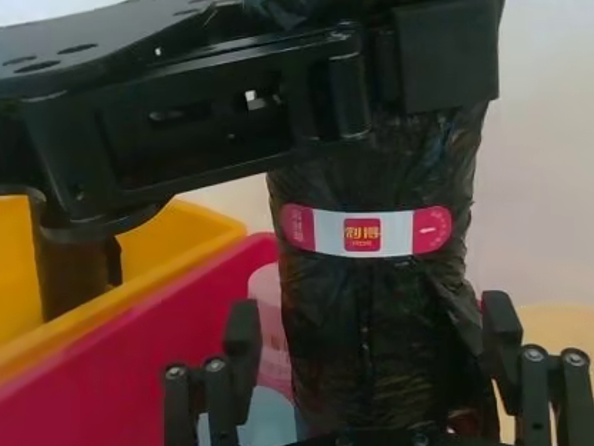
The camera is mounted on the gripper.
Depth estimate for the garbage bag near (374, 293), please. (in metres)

0.127 m

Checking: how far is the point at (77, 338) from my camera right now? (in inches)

12.0 in

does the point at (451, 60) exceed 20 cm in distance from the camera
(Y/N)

N

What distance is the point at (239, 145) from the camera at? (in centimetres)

10.0 cm

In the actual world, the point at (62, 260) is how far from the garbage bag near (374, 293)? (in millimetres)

312 mm

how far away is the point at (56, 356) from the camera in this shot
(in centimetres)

28.0 cm

